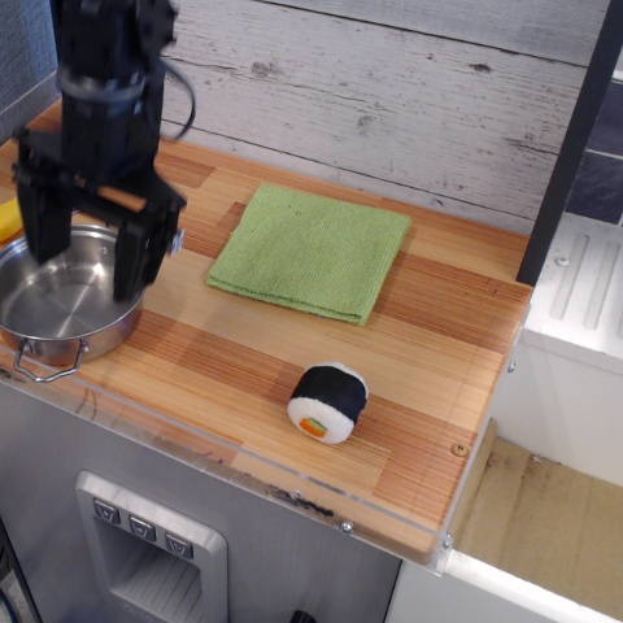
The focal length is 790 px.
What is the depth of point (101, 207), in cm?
39.2
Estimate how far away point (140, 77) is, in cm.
36.4
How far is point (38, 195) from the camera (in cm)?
40.0
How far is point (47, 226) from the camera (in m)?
0.42
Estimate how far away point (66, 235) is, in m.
0.44
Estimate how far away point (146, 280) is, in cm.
41.9
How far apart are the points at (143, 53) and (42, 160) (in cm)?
9.1
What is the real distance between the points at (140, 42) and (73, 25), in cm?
3.0
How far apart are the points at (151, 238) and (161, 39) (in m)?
0.09
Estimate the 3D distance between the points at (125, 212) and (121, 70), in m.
0.07
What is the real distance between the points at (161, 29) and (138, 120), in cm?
4.4
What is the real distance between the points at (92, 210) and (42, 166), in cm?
3.5
